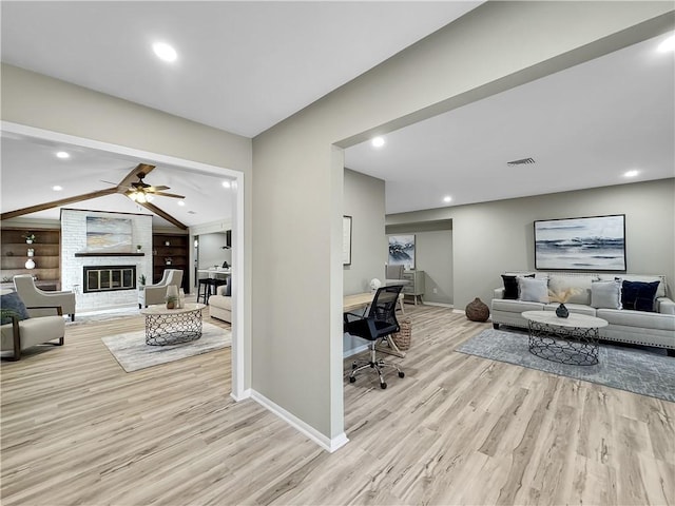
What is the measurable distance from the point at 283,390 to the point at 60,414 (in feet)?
6.44

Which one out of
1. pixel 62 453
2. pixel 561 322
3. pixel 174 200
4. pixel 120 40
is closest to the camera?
pixel 120 40

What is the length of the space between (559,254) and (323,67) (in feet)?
18.7

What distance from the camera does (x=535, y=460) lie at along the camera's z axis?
6.26ft

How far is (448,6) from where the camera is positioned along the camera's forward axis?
1384 mm

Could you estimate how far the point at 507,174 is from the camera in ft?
14.1

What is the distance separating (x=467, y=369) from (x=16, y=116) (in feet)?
14.8

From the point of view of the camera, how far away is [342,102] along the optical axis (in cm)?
204

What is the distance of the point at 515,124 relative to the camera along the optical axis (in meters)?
2.69

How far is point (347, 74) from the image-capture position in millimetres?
1898

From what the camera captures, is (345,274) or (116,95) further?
(345,274)

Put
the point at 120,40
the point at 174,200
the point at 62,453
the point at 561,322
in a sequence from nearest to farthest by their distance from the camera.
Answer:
the point at 120,40, the point at 62,453, the point at 561,322, the point at 174,200

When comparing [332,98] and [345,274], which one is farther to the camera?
[345,274]

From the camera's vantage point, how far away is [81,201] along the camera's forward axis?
23.2 ft

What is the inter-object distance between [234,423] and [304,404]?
62 centimetres

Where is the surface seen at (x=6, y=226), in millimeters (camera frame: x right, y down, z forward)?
(-8651, -704, 7465)

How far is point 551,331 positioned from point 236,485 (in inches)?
206

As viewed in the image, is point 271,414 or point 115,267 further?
point 115,267

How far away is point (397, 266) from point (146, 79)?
22.6 ft

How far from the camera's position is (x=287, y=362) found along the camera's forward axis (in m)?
2.42

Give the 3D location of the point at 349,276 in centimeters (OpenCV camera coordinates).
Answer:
(17, 34, 407)

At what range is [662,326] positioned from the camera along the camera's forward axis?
12.5 ft

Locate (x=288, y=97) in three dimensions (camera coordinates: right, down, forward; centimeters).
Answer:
(-37, -118, 217)
